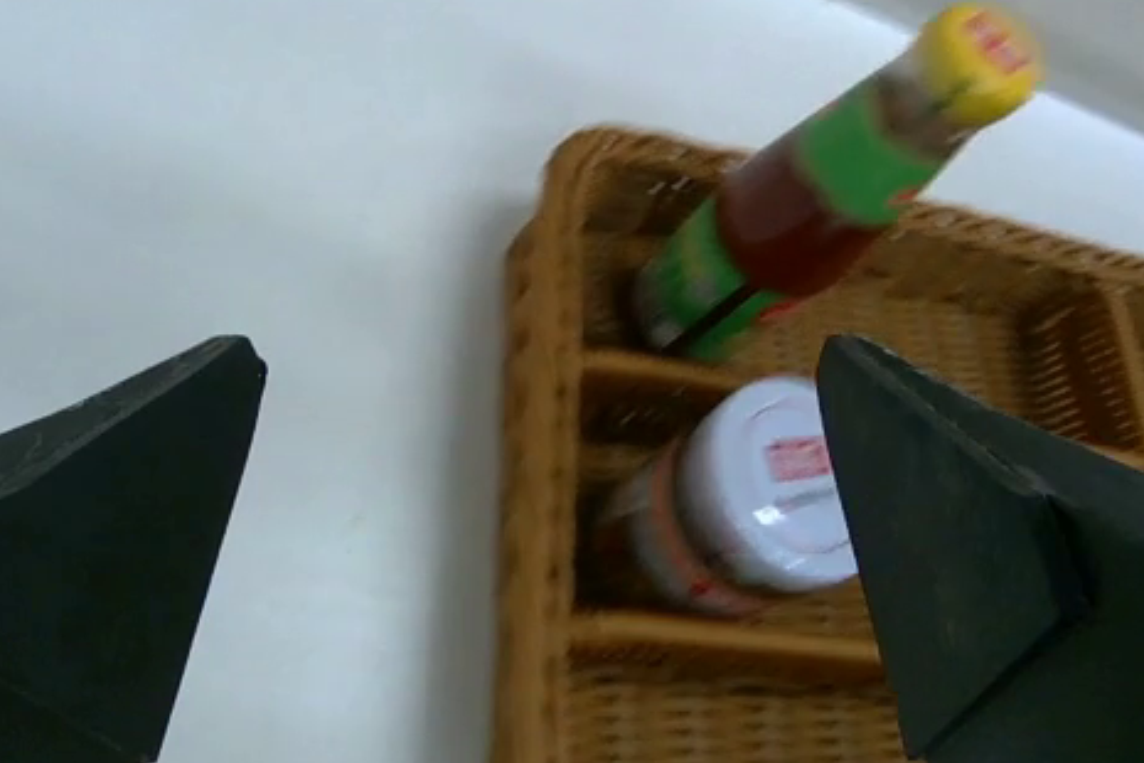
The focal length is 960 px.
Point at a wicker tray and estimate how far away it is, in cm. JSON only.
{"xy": [635, 717], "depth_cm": 32.3}
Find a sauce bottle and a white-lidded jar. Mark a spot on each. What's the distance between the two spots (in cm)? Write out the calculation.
Sauce bottle: pixel (798, 212), depth ≈ 30.0 cm
White-lidded jar: pixel (726, 523), depth ≈ 26.6 cm
Offset across the image ≈ 9.2 cm
Depth offset = 30.0 − 26.6 = 3.4 cm
Total distance = √(offset across the image² + depth offset²) = √(9.2² + 3.4²) = 9.8 cm
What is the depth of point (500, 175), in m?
0.42
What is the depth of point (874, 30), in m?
0.57
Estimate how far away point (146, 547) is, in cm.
11.3
